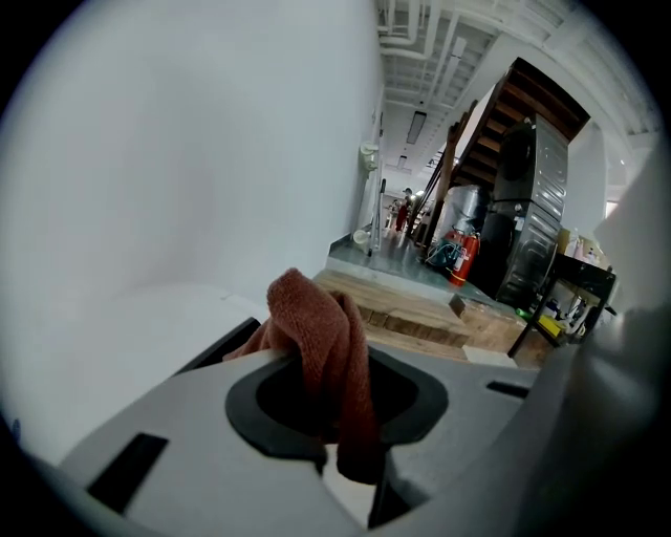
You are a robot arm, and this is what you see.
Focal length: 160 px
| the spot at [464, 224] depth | 1541 mm |
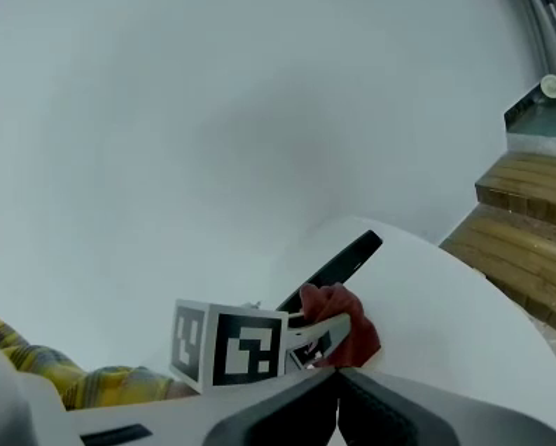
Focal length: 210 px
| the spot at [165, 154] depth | 491 mm |
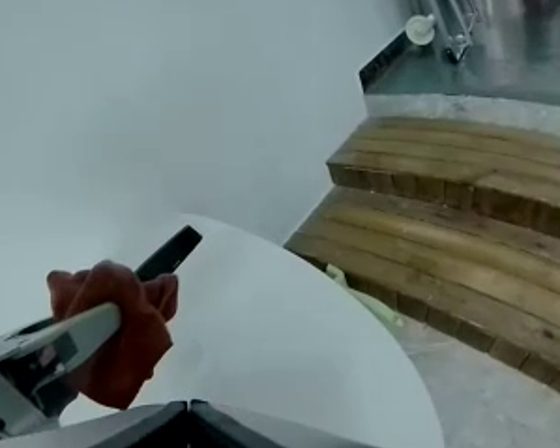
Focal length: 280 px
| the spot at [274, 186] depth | 902 mm |
